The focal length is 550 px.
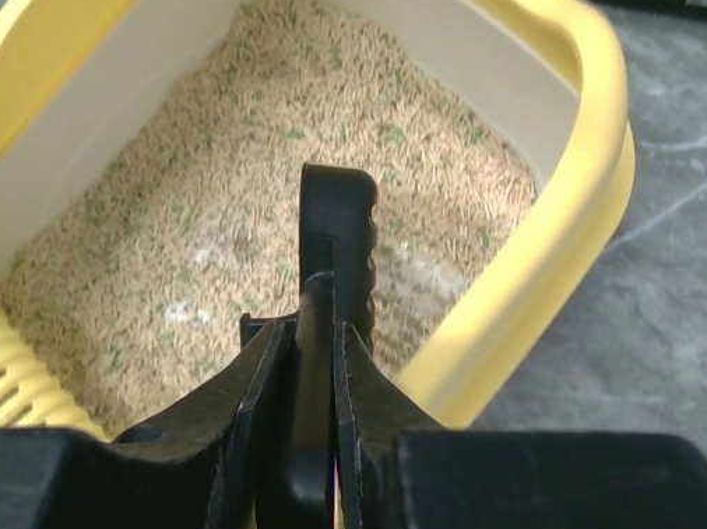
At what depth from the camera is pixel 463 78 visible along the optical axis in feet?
1.079

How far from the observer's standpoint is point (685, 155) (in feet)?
1.044

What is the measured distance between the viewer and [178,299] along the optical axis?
13.72 inches

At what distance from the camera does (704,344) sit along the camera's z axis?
29.4 centimetres

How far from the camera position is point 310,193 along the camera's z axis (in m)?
0.188

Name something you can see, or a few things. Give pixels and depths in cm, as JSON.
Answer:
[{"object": "litter", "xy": [221, 217], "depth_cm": 35.4}, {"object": "scoop", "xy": [341, 217], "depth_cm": 18.9}]

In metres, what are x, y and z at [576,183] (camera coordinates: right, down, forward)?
(0.074, -0.027, 0.187)

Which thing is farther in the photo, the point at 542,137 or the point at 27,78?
the point at 542,137

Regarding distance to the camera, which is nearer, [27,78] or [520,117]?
[27,78]

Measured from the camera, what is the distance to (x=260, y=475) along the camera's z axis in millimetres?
91

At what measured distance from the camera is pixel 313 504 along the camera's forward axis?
8.6cm

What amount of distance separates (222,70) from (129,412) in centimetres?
22.9

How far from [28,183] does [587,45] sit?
11.73 inches

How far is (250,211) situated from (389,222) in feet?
0.295

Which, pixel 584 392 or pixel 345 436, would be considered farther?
pixel 584 392

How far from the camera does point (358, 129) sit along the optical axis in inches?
13.55

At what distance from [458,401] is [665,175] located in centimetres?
19.6

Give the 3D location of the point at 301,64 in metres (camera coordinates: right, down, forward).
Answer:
(-0.034, -0.129, 0.354)
